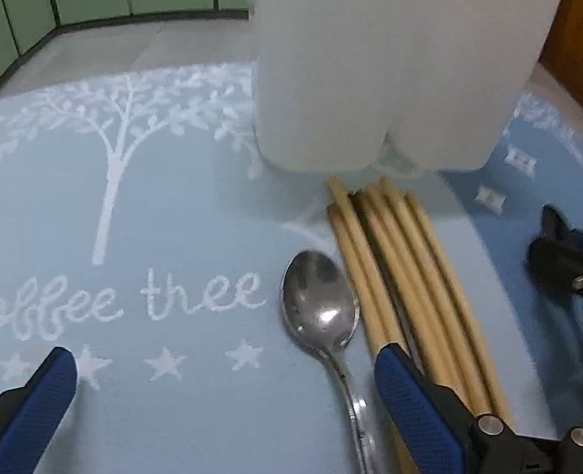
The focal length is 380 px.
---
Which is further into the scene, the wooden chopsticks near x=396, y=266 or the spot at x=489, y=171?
The spot at x=489, y=171.

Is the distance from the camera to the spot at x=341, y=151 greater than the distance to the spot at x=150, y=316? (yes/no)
Yes.

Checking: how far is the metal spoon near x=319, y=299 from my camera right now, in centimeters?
Roughly 13.1 centimetres.

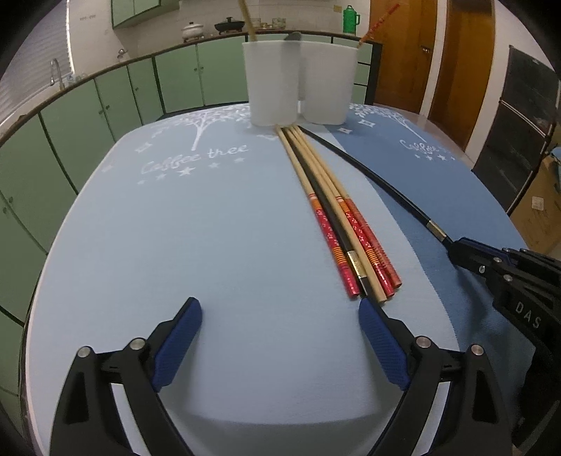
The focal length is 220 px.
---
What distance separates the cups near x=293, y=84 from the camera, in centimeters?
Roughly 22.1 centimetres.

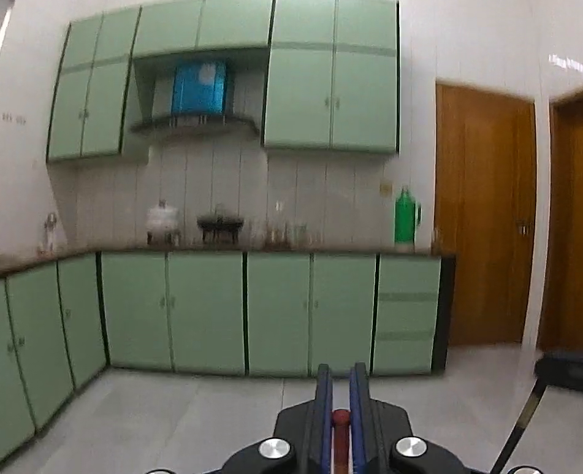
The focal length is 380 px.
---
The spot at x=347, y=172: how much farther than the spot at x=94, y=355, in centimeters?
Roughly 59.0 centimetres.

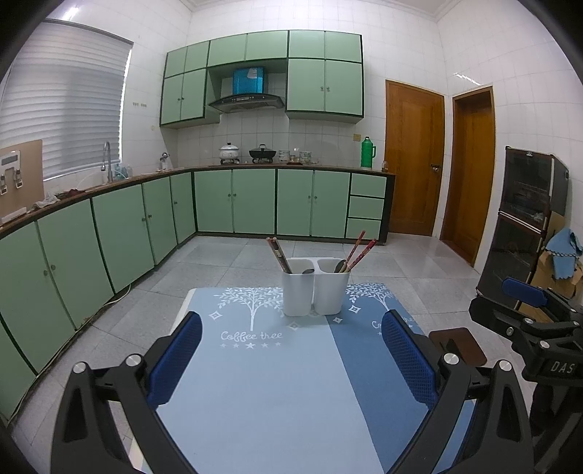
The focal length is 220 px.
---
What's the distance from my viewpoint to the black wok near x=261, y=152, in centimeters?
Roughly 224.5 centimetres.

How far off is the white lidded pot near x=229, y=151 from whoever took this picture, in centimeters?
Roughly 226.6 centimetres.

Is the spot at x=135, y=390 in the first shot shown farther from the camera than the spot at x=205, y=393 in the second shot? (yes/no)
Yes.

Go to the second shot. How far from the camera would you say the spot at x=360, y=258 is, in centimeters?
Roughly 13.1 centimetres.

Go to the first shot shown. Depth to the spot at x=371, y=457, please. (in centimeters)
Roughly 10.7 centimetres.

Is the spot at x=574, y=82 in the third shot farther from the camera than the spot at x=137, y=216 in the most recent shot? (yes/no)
Yes.

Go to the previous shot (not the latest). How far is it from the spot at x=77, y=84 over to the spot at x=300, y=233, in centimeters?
Roughly 187.7 centimetres.

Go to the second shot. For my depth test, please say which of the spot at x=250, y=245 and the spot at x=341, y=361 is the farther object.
The spot at x=250, y=245.

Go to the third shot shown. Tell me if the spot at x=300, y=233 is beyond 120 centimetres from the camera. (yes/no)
Yes.

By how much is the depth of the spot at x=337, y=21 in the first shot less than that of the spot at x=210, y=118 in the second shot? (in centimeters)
17.0 centimetres.

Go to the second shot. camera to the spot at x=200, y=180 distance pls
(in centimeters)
Roughly 19.0 centimetres.

